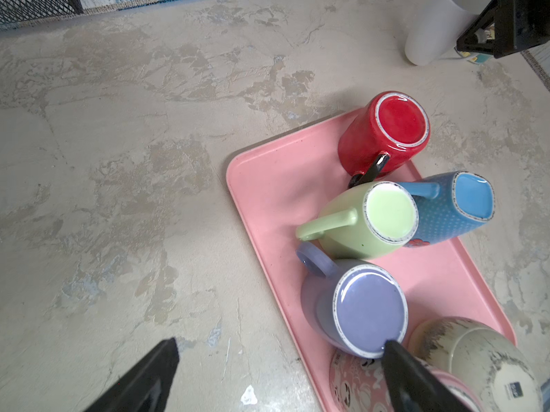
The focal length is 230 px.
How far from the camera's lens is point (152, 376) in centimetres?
7.8

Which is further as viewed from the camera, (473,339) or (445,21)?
(445,21)

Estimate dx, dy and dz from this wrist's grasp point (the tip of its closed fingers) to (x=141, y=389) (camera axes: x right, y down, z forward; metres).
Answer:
(-0.041, 0.004, -0.024)

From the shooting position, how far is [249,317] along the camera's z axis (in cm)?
27.7

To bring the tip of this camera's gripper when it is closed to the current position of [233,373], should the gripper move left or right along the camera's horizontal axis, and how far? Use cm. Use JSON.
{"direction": "left", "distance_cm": 4.6}

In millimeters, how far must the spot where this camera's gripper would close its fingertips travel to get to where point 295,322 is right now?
204

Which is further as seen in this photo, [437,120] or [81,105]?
[437,120]

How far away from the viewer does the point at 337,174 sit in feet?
1.101

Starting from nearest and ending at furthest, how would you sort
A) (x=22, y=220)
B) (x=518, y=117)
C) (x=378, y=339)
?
(x=378, y=339), (x=22, y=220), (x=518, y=117)

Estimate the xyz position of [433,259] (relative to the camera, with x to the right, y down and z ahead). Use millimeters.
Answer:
(224, 70, 325)

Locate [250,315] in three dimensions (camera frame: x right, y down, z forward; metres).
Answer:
(-0.030, 0.121, 0.278)

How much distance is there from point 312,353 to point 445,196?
0.724 feet

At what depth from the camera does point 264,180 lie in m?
0.317

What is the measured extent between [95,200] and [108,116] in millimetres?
110

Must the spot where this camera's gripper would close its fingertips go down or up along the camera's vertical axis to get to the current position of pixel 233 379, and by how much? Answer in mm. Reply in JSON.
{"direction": "down", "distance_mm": 131}

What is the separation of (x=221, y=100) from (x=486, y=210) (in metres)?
0.351

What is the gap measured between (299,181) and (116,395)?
282mm

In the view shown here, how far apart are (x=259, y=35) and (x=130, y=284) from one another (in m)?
0.395

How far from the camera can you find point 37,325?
24.8 cm

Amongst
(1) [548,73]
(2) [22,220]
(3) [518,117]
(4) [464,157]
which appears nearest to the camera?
(2) [22,220]

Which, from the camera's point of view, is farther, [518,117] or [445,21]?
[518,117]

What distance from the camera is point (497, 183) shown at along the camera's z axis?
0.377m

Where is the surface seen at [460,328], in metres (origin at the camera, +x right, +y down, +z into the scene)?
(0.195, 0.120, 0.242)

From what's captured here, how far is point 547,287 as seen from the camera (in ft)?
1.121

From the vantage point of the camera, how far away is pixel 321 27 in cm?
40.5

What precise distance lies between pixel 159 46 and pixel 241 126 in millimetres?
176

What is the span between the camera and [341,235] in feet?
0.803
